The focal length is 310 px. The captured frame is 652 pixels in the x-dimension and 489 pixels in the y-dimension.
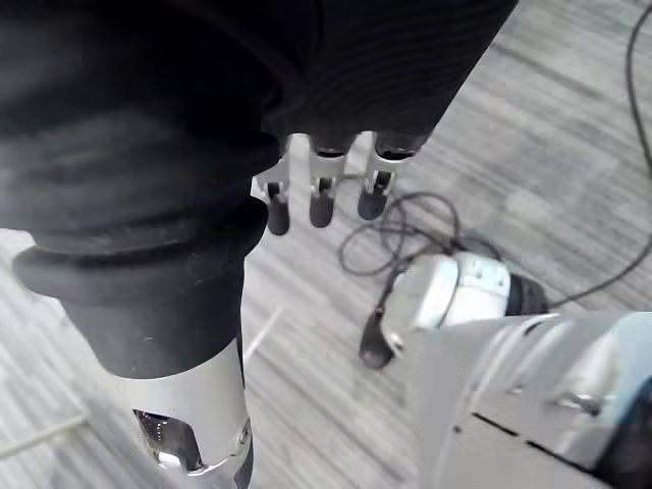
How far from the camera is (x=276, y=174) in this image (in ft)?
0.519

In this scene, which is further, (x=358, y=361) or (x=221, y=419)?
(x=358, y=361)

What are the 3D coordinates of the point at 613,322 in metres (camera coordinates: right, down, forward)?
(0.113, 0.026, 0.117)

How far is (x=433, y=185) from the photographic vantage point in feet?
1.948

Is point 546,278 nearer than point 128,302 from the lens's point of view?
No

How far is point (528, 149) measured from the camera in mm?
537

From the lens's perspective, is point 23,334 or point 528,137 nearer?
point 528,137

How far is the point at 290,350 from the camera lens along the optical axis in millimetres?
687

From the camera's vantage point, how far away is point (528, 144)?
53.7cm

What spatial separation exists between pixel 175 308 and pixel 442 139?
637mm

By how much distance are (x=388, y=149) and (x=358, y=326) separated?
0.542 m

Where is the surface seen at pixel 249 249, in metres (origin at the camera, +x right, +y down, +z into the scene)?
(-0.015, -0.001, 0.067)

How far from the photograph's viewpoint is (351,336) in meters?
0.638

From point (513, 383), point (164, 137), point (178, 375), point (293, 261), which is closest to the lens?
point (164, 137)

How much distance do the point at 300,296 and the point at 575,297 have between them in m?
0.496

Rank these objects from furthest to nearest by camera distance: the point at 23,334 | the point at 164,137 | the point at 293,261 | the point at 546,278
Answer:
the point at 23,334, the point at 293,261, the point at 546,278, the point at 164,137

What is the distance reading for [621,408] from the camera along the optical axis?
0.313 feet

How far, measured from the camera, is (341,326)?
2.121ft

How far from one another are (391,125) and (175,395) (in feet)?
0.320

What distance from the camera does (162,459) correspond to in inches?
2.99

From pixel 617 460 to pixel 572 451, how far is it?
0.041 feet

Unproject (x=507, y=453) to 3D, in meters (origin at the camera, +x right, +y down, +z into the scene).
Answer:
(0.075, 0.079, 0.121)

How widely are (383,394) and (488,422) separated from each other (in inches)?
20.29
